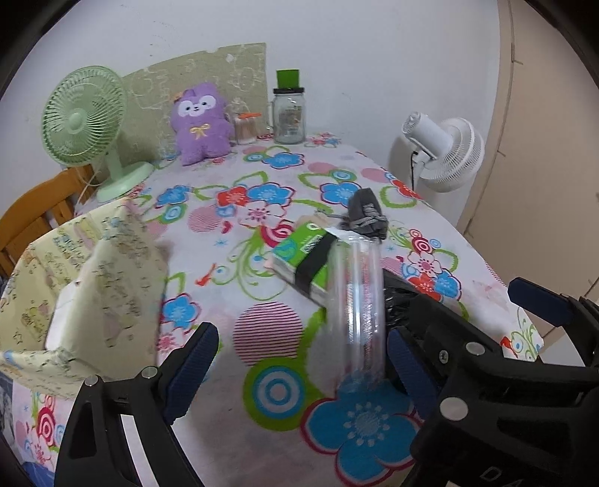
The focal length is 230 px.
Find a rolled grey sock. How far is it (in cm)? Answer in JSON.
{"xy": [366, 214], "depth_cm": 22.0}
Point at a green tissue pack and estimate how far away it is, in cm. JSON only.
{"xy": [305, 254], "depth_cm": 19.2}
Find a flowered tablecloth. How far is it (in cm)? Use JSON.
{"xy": [262, 423], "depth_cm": 12.9}
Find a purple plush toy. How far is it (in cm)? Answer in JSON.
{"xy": [200, 123], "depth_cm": 40.8}
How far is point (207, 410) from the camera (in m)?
0.132
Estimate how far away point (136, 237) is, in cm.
16.2
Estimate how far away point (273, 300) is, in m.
0.201
